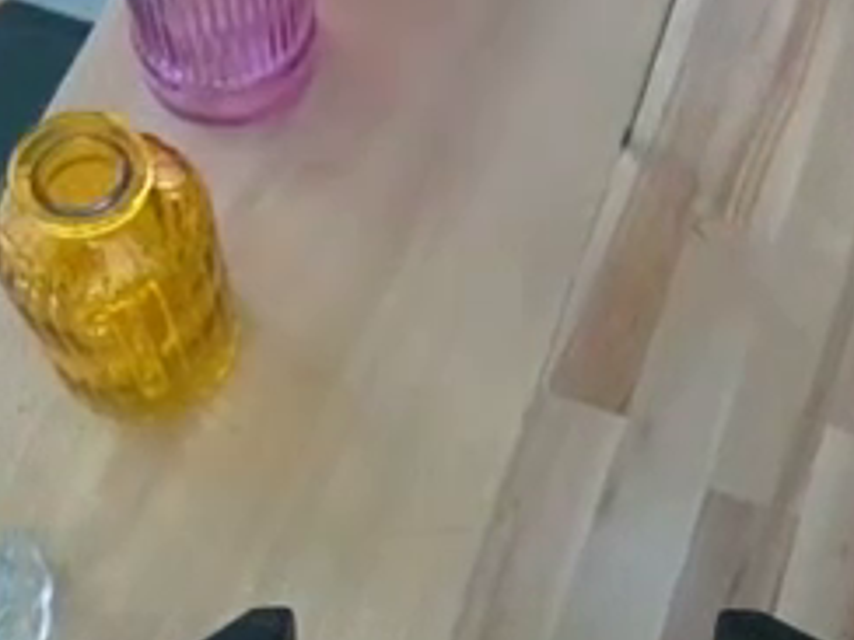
<question>Would turning the camera to the right make the yellow vase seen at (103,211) drift toward the edge of the frame?</question>
<answer>yes</answer>
<question>Is there more horizontal room between the yellow vase and the left edge of the photo than between it and the right edge?</question>
<answer>no</answer>
